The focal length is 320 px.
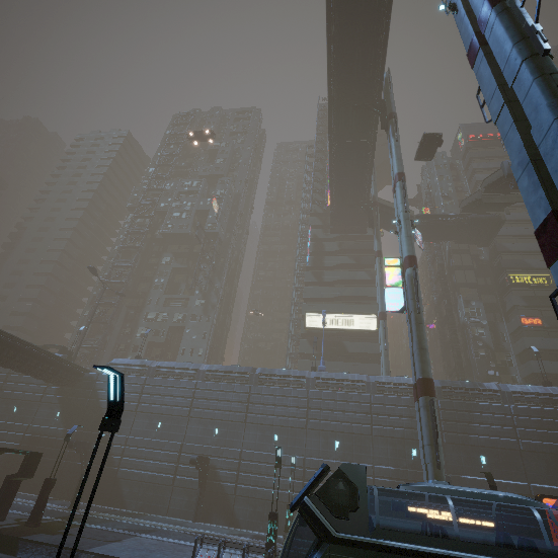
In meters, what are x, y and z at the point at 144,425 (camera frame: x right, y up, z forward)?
(-13.93, -15.14, 33.17)

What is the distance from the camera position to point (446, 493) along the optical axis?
27.2 ft

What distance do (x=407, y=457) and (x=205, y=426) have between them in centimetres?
1907

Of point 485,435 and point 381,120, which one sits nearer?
point 485,435

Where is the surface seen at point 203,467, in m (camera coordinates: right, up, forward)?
(-6.84, -16.87, 28.87)

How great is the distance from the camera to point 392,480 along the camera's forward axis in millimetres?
27637

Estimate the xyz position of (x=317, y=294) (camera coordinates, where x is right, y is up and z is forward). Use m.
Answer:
(6.03, -2.39, 51.34)

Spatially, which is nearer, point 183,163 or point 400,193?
point 400,193

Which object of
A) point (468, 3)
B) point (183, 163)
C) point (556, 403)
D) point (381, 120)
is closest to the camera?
point (468, 3)

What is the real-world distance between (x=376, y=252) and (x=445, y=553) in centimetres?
3880

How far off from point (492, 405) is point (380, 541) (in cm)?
2870

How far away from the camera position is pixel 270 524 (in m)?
17.4

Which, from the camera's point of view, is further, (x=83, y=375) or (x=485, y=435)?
(x=83, y=375)

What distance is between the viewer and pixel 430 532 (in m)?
8.69

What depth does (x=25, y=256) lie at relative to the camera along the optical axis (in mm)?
69635

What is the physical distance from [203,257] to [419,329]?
45048 mm

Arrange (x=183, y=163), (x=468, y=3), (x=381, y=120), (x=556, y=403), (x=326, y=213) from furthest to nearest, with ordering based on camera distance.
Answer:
1. (x=183, y=163)
2. (x=326, y=213)
3. (x=381, y=120)
4. (x=556, y=403)
5. (x=468, y=3)

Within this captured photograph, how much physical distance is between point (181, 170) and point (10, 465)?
65.0m

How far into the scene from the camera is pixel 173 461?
101 ft

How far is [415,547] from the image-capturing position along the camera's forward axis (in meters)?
6.98

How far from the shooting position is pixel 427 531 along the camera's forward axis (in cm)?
917

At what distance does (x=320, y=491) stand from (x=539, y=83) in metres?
11.9

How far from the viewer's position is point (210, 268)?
5749 centimetres
